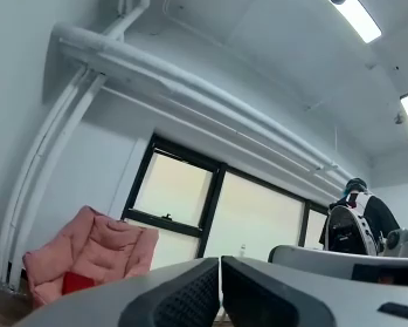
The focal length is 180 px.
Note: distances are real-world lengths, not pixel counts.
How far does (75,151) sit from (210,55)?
5.856ft

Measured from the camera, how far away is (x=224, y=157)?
6.606 ft

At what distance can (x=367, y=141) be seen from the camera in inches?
106.45

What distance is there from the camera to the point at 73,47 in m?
1.19

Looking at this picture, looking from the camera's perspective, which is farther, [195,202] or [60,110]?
[195,202]

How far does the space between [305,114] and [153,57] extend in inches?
89.29

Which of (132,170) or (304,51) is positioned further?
(304,51)

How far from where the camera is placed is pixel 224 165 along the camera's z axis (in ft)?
7.01

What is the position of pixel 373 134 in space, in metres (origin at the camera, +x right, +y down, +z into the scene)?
(3.184, -0.572, 2.486)

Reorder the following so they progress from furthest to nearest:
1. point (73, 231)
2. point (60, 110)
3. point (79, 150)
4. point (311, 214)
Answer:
point (311, 214), point (79, 150), point (60, 110), point (73, 231)

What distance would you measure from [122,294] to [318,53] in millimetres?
2649

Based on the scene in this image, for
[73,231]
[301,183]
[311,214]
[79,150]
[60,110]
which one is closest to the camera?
[73,231]

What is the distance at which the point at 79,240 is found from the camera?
1.00 m

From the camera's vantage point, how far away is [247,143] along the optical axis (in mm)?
1974

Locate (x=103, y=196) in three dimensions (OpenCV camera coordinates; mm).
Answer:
(-862, 277, 1391)

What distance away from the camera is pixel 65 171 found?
4.290 ft

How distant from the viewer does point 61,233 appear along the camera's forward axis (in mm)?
908

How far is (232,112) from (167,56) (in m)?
0.92

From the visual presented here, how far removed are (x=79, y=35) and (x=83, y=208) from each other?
1.35 metres

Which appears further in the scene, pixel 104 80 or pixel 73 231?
pixel 104 80

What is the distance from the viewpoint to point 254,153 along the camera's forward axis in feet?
6.69

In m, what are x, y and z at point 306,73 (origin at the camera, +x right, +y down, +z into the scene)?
(1.412, -1.264, 2.067)

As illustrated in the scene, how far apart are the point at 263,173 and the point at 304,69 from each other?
1553 millimetres
